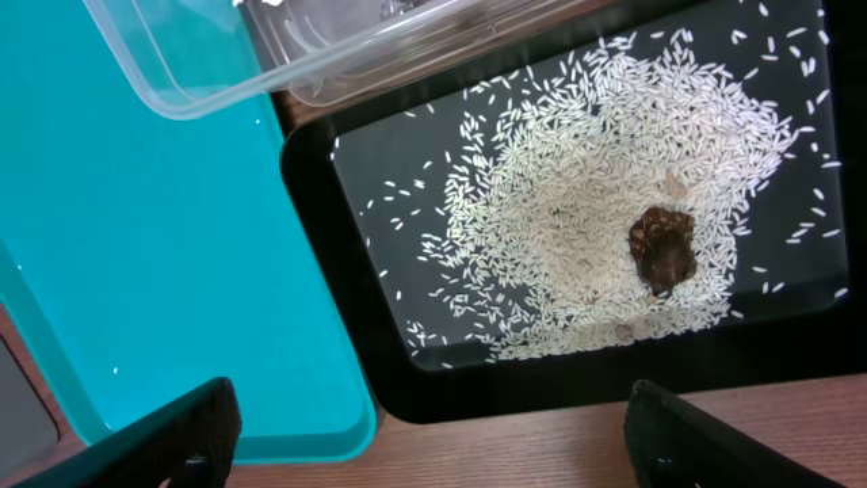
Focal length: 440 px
For alignment with the teal tray at (164,290), the direction of travel is left.
The along-axis distance from the fingertips to the teal tray at (164,290) works out to 8.4 inches.
